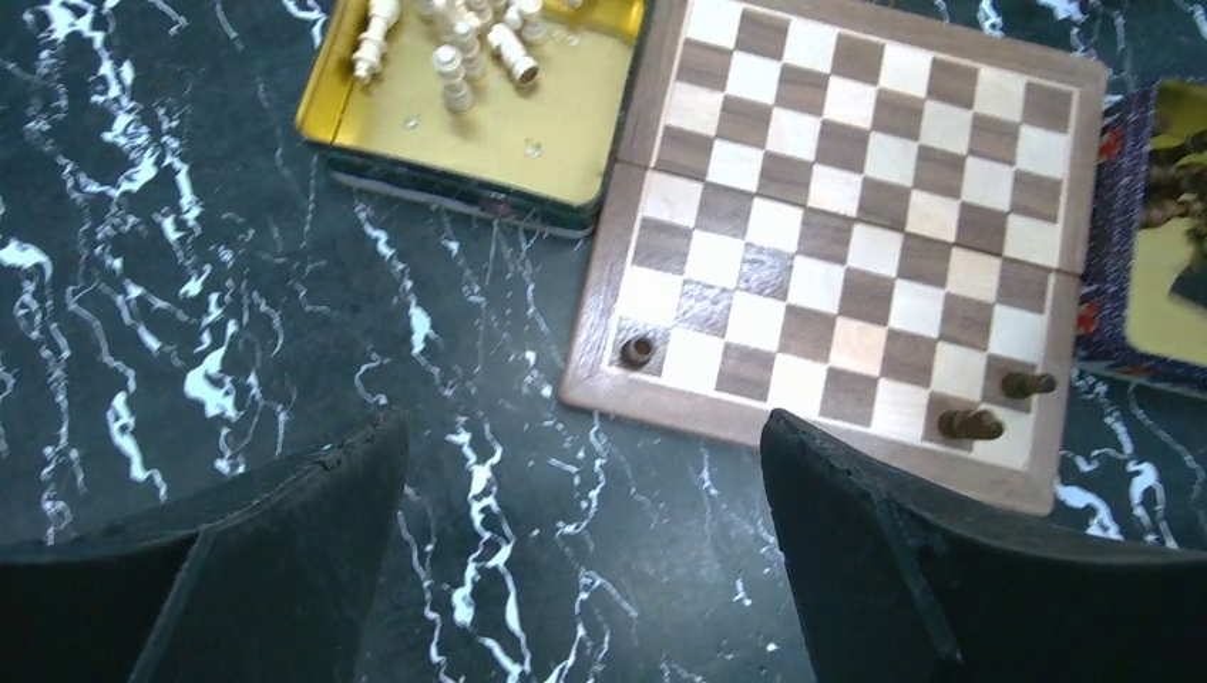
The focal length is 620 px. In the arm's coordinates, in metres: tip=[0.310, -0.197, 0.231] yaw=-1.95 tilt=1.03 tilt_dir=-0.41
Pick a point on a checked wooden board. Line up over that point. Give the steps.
Checked wooden board: at (840, 255)
Where the gripper would land: (564, 432)
Offset right in the picture ≈ 0.159 m
Offset up in the picture ≈ 0.103 m
Picture right, in the arm's axes = (cos(yaw), sin(yaw)) = (cos(-1.95), sin(-1.95)) = (-0.370, -0.929)
Picture up, in the arm's axes = (-sin(yaw), cos(yaw)) = (0.929, -0.370)
Move = offset right × picture right + offset up × picture up = 0.159 × (-0.370, -0.929) + 0.103 × (0.929, -0.370) = (0.037, -0.186) m
Goal = tip + move = (0.310, -0.197) + (0.037, -0.186) = (0.347, -0.383) m
Distance to move = √(0.037² + (-0.186)²) = 0.190 m
Lined up to begin with (within 0.02 m)? 0.190 ≥ 0.02, so no
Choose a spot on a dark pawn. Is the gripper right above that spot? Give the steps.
Dark pawn: at (974, 426)
Where the gripper would land: (564, 432)
Offset right in the picture ≈ 0.215 m
Offset up in the picture ≈ 0.004 m
Picture right, in the arm's axes = (cos(yaw), sin(yaw)) = (cos(-1.95), sin(-1.95)) = (-0.370, -0.929)
Picture up, in the arm's axes = (-sin(yaw), cos(yaw)) = (0.929, -0.370)
Move = offset right × picture right + offset up × picture up = 0.215 × (-0.370, -0.929) + 0.004 × (0.929, -0.370) = (-0.076, -0.201) m
Goal = tip + move = (0.310, -0.197) + (-0.076, -0.201) = (0.234, -0.398) m
Distance to move = √((-0.076)² + (-0.201)²) = 0.215 m
Lined up (within 0.02 m)? 0.215 ≥ 0.02, so no
